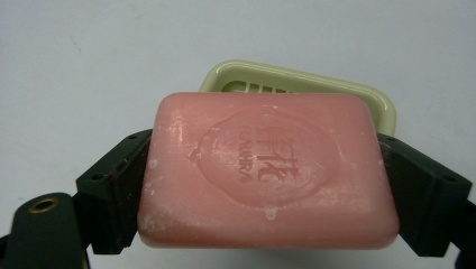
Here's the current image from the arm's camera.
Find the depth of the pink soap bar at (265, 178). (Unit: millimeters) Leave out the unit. 68
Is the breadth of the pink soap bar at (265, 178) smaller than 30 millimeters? No.
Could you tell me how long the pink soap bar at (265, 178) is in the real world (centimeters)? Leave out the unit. 7.1
